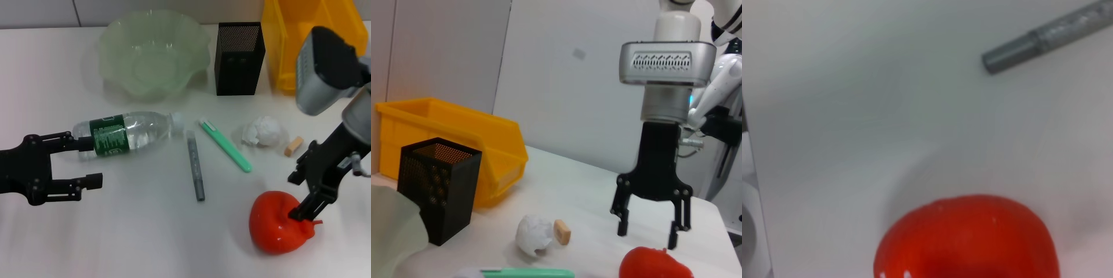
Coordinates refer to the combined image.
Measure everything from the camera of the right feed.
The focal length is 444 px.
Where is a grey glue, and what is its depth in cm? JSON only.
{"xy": [1071, 24], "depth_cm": 25.2}
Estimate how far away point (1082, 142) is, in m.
0.24
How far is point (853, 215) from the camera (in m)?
0.26
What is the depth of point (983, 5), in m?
0.28
